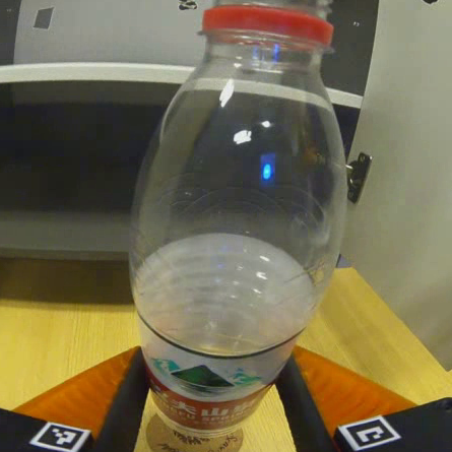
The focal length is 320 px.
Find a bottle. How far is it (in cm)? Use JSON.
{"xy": [239, 200], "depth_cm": 7.0}
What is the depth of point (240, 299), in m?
0.075
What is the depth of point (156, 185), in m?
0.078
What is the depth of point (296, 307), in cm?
8.0
